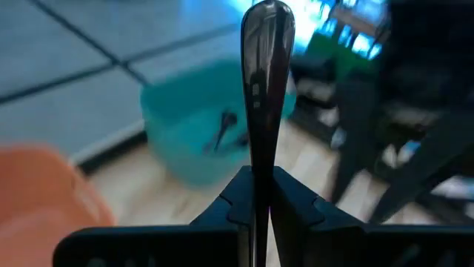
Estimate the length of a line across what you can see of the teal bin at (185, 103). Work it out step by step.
Actual size ≈ 20.9 cm
Edge pixels: (188, 71), (207, 185)
Size in pixels = √((207 − 188)² + (185 − 71)²) = 116 px
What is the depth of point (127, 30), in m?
2.259
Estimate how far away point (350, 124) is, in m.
0.149
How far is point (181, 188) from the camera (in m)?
0.409
